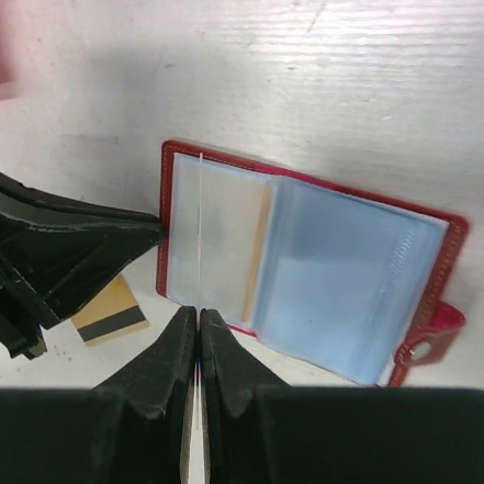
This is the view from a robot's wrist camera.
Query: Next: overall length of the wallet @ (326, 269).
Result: 16.0 cm
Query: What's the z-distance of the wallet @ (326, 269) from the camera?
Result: 21.5 cm
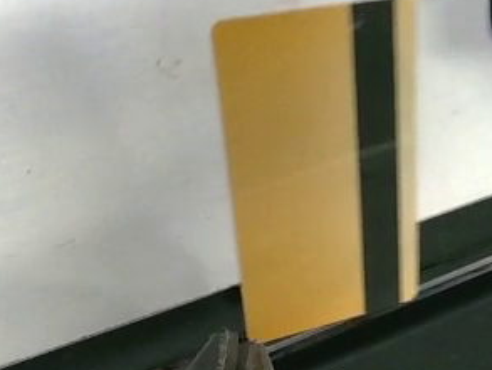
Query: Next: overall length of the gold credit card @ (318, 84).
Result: 8.4 cm
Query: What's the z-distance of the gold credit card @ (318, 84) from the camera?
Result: 16.4 cm
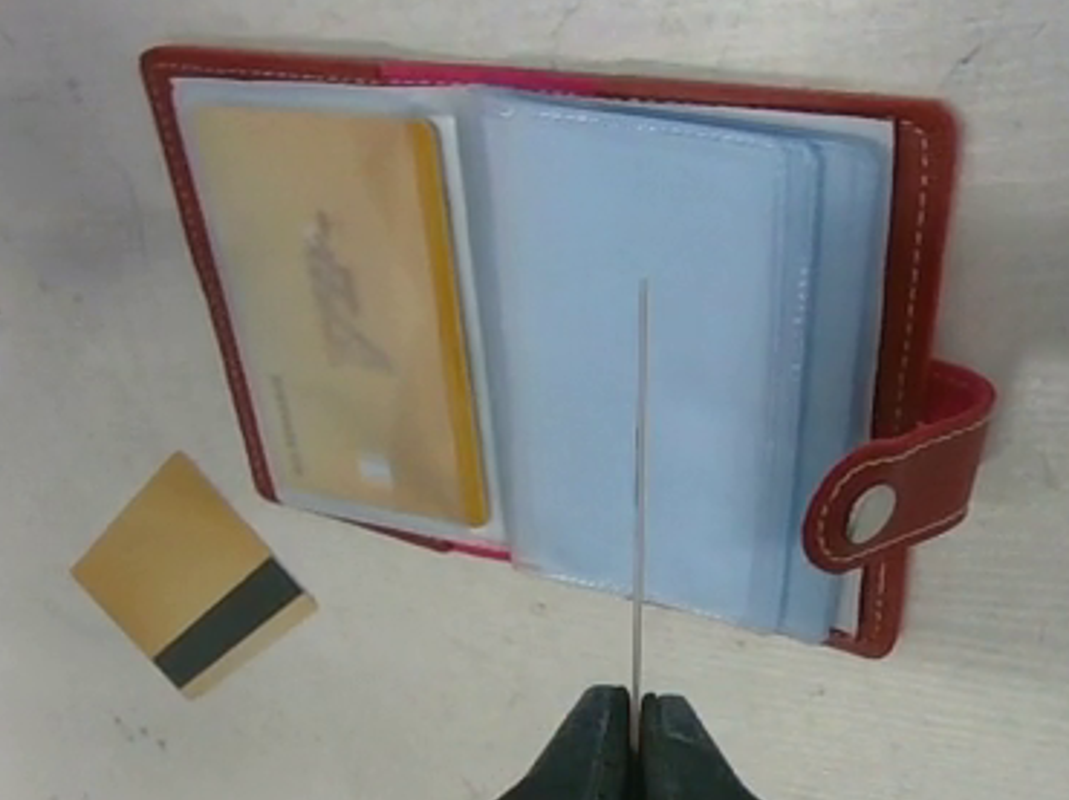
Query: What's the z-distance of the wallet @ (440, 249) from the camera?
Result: 21.0 cm
